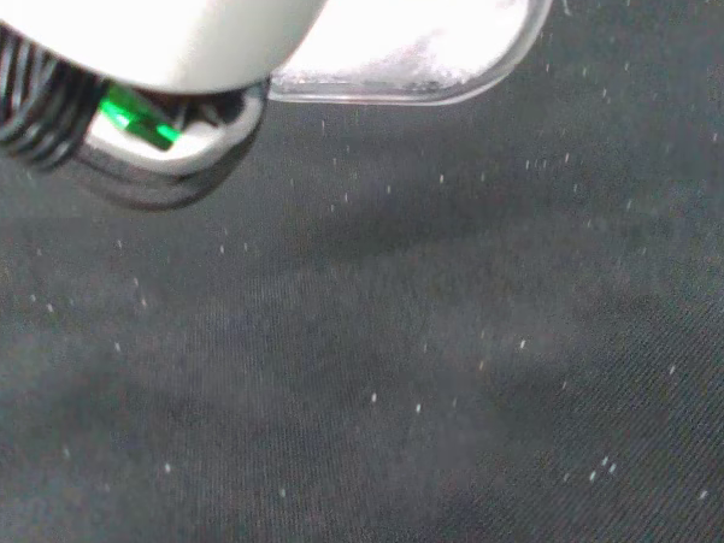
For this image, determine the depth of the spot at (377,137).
approximately 19.7 cm
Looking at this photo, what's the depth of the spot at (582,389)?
approximately 12.5 cm
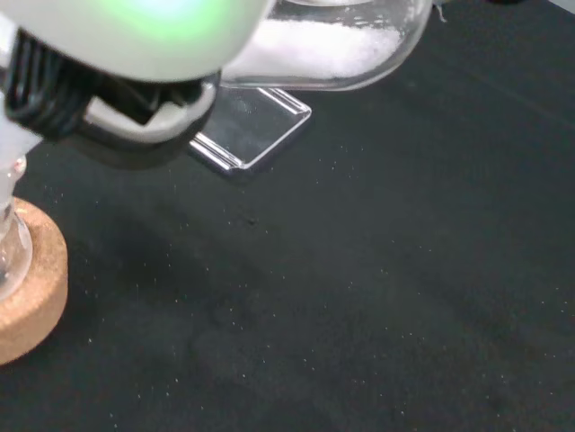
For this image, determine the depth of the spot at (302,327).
approximately 29.1 cm
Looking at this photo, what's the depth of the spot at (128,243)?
approximately 29.3 cm
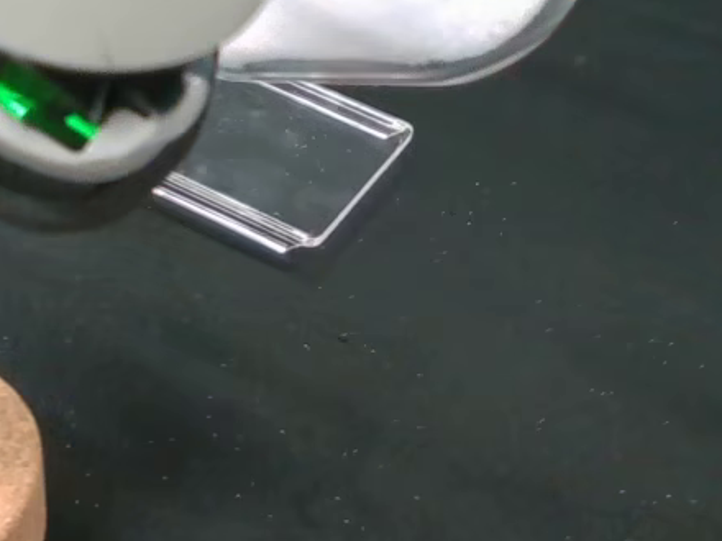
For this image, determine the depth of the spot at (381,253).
approximately 36.5 cm
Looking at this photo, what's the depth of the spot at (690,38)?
approximately 53.8 cm
